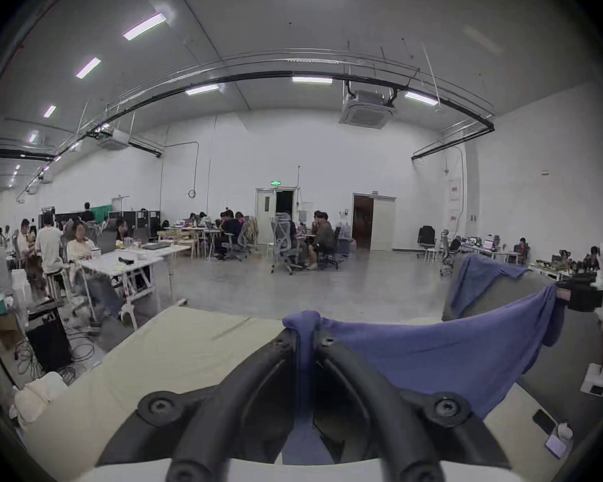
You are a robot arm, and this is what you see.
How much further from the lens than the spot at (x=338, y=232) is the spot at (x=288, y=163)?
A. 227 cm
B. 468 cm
A.
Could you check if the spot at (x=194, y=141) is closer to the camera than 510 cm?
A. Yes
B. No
B.
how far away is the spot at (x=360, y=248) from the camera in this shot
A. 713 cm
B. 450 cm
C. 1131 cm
A.
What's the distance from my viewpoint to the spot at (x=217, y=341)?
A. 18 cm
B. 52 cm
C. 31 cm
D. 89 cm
D.
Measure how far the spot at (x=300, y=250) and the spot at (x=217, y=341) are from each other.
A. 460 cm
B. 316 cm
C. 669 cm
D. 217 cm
B.
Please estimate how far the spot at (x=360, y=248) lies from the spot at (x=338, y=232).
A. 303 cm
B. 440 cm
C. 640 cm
A.
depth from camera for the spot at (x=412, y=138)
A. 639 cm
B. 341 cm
A.
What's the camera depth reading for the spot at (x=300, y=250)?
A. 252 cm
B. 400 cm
B.
